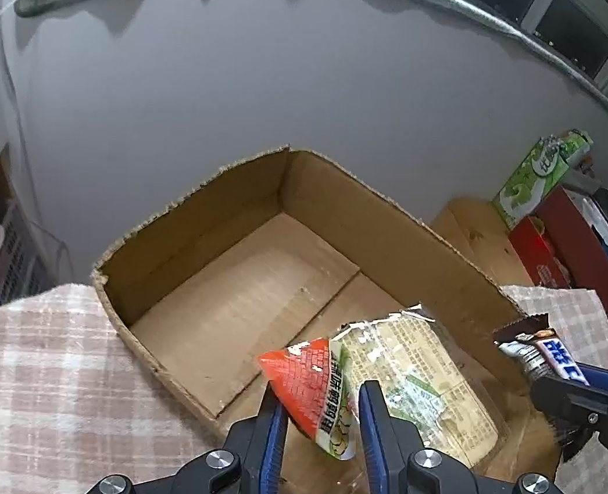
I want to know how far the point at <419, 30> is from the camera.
49.0 centimetres
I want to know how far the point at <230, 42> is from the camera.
47.0 centimetres
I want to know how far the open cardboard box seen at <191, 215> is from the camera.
20.5 centimetres
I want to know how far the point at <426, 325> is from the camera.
20.4 centimetres
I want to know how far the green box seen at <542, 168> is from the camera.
70.5 centimetres
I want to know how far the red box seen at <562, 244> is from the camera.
66.2 centimetres
